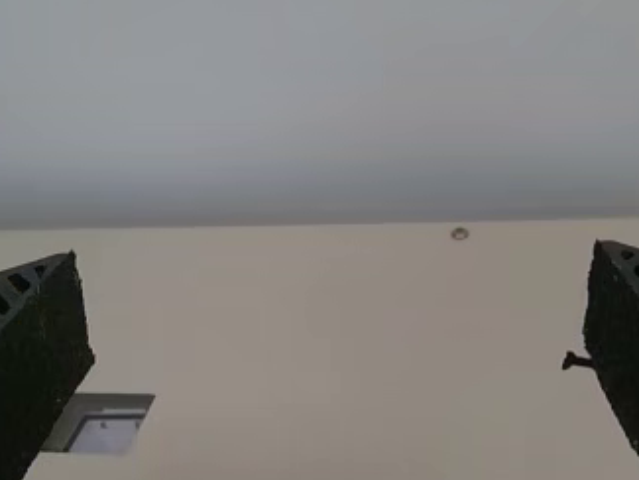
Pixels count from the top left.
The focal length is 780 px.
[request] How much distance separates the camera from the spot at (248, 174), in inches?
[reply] ~28.4 in.
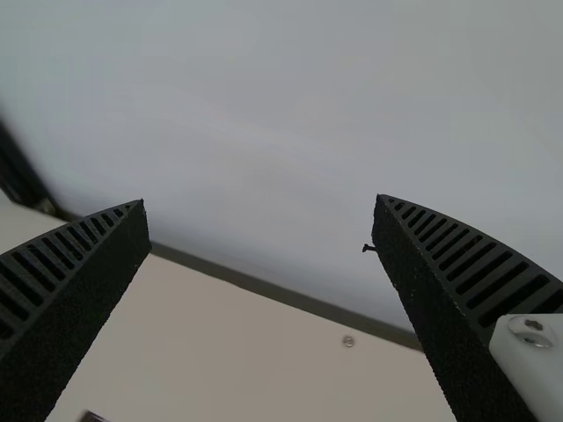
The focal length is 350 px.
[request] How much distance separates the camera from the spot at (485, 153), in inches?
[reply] ~11.6 in.
